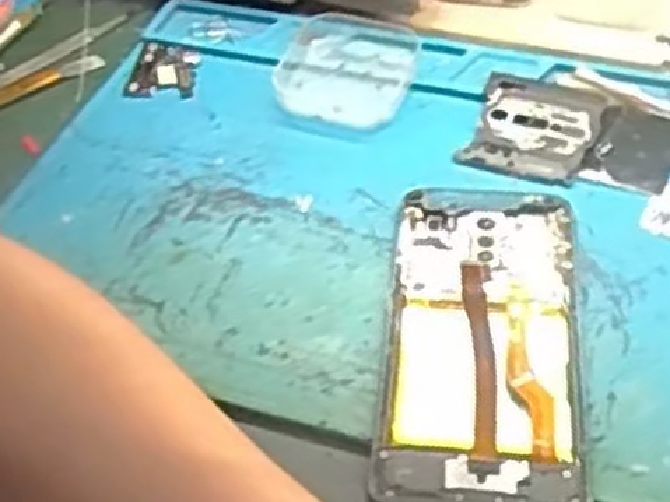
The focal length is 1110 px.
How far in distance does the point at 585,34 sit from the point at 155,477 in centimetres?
37.2

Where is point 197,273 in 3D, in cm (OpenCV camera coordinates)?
(-5.7, 0.9, 45.5)

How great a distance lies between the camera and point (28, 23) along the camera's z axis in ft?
1.952

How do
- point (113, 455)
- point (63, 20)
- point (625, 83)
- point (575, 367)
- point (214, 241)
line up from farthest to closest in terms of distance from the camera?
point (63, 20) → point (625, 83) → point (214, 241) → point (575, 367) → point (113, 455)

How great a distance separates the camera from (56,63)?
0.571m

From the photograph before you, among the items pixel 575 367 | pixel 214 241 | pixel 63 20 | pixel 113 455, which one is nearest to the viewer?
pixel 113 455

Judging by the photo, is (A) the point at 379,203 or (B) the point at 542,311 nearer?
(B) the point at 542,311

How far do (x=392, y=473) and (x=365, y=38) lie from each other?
0.880ft

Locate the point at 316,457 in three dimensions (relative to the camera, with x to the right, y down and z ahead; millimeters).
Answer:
(-7, 73, 394)

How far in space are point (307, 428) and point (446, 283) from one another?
0.082 m

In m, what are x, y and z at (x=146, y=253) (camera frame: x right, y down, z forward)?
(-0.080, 0.001, 0.467)

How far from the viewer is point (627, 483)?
0.379m

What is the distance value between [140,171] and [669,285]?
235 millimetres

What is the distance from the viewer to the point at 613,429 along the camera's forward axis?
0.394 metres

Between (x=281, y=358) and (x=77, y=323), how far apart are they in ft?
0.303

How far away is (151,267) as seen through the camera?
0.461 metres

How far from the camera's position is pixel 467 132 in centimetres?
51.2

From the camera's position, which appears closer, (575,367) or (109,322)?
(109,322)

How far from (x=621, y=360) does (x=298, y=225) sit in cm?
14.5

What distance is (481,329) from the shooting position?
36.6cm

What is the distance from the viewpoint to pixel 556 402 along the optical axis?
39.3 centimetres

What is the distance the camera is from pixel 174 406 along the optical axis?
35.0 centimetres

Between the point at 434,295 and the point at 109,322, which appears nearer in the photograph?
the point at 109,322
